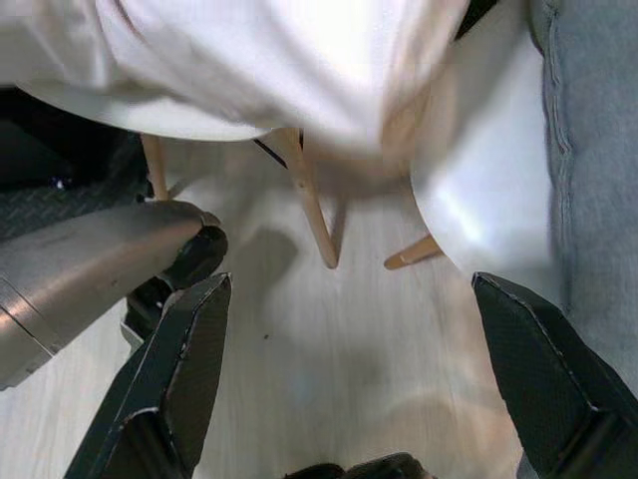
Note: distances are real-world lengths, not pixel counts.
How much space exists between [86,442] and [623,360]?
0.212 meters

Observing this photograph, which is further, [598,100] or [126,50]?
[126,50]

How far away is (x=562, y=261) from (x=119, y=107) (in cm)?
35.6

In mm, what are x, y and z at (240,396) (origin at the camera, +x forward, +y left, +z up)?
(644, 125, -257)

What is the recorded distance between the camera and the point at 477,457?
58.2cm

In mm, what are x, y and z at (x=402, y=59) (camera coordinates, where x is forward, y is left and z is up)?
(189, -38, 80)

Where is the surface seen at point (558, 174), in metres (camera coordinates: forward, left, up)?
(0.235, -0.136, 0.034)

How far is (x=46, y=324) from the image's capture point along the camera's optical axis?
30.0 cm

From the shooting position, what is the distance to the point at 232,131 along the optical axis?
0.334 metres

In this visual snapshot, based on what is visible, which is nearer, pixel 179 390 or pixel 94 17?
pixel 179 390

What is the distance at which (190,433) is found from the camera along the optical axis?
0.249 ft

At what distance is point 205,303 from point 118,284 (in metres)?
0.320

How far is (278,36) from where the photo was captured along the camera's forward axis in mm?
200

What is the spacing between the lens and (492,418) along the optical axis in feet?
1.951

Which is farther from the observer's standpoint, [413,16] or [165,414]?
[413,16]

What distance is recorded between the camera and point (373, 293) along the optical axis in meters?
0.673

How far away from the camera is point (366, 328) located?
0.654 metres

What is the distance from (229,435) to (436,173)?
52.8 centimetres

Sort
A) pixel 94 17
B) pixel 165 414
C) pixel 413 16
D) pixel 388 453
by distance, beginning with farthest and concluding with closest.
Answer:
pixel 388 453 → pixel 94 17 → pixel 413 16 → pixel 165 414

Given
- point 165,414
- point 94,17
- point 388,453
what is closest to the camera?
point 165,414

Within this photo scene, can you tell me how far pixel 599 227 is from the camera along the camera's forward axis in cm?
20.2

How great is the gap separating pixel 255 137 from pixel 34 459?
2.136ft

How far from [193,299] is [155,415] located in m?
0.028
